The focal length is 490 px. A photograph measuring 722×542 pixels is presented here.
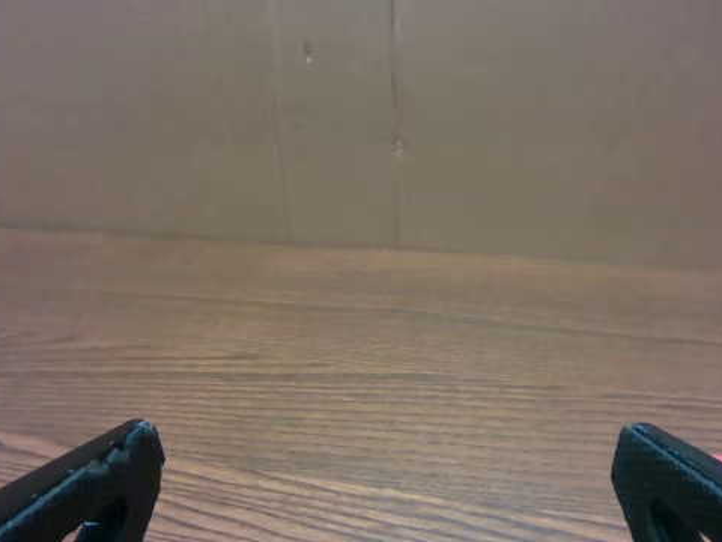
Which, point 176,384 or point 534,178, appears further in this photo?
point 534,178

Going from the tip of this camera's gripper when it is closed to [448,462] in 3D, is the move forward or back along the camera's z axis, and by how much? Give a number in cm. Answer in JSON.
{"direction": "forward", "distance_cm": 22.6}

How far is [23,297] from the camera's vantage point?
56.9 centimetres

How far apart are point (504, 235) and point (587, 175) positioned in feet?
0.387

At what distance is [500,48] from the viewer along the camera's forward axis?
51.2cm

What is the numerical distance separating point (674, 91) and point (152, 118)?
0.619 meters

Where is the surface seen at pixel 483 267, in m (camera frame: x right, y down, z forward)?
(0.151, -0.005, 0.590)

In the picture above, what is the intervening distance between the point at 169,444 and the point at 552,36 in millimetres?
518

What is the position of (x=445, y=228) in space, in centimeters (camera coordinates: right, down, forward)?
(10.9, -5.5, 61.7)

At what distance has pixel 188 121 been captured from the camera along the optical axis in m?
0.636

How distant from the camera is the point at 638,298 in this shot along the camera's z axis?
50.1cm

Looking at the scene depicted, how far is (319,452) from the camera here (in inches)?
13.25

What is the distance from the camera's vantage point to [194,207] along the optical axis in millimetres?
692

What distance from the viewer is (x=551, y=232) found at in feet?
1.927

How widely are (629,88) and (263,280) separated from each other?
45.5 cm

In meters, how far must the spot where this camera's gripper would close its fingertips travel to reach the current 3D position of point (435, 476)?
0.242

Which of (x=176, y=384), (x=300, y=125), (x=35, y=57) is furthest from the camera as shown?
(x=35, y=57)

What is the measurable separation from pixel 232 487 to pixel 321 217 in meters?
0.397

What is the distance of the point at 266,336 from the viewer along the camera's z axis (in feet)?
1.550

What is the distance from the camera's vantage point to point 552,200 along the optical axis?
570 millimetres

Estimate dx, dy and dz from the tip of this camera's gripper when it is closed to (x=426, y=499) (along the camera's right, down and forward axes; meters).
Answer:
(0.036, 0.105, 0.202)

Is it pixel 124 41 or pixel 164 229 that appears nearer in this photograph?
pixel 124 41

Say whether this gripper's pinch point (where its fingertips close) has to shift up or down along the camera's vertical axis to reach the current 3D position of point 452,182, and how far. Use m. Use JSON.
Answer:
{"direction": "up", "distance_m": 0.142}

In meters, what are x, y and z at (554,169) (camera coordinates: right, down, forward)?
(0.225, -0.118, 0.553)

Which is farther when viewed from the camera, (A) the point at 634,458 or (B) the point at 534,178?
(B) the point at 534,178

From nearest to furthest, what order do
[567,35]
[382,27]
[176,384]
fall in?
[176,384] → [567,35] → [382,27]

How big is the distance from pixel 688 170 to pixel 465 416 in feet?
1.293
